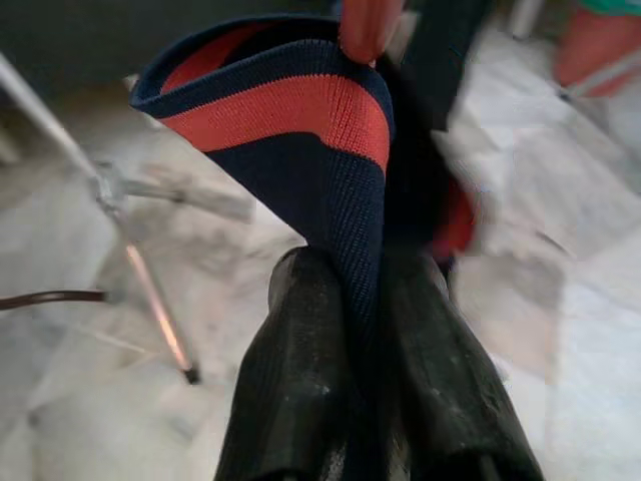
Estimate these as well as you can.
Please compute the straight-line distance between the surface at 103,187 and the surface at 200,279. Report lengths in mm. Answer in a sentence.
The surface at 200,279 lies at a distance from the surface at 103,187 of about 309 millimetres.

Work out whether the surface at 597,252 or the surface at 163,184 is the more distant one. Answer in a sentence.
Of the surface at 597,252 and the surface at 163,184, the more distant from the viewpoint is the surface at 163,184.

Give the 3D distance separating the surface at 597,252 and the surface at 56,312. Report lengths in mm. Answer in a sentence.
distance from the surface at 597,252 to the surface at 56,312 is roughly 1071 millimetres

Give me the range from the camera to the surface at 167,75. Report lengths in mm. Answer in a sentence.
The distance from the camera to the surface at 167,75 is 101 millimetres.

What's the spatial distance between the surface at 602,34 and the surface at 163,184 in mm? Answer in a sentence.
Measured point to point, the surface at 602,34 and the surface at 163,184 are 1025 millimetres apart.

